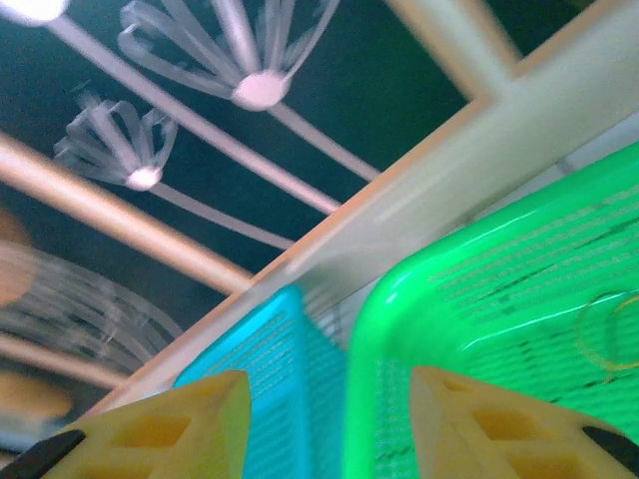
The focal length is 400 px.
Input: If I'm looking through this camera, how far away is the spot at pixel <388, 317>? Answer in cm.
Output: Around 31.3 cm
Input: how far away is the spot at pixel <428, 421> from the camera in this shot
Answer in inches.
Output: Around 3.1 in
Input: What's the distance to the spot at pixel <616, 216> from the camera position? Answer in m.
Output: Around 0.237 m
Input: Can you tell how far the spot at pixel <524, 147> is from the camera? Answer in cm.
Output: Around 35.9 cm
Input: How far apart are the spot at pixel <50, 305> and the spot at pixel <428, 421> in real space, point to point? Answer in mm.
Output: Around 582 mm
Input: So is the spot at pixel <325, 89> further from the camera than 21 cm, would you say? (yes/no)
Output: Yes
